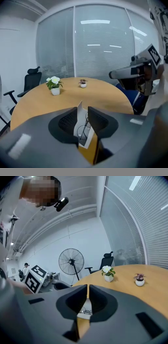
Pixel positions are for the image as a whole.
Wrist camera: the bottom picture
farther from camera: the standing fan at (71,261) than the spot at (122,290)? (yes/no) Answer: Yes.
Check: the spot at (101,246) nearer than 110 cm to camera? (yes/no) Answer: No.
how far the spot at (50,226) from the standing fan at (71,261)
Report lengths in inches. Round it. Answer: 73 in.
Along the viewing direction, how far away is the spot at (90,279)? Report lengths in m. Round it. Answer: 0.58 m.
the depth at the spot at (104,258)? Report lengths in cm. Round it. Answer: 141 cm.
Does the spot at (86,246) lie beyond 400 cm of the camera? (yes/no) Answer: No.
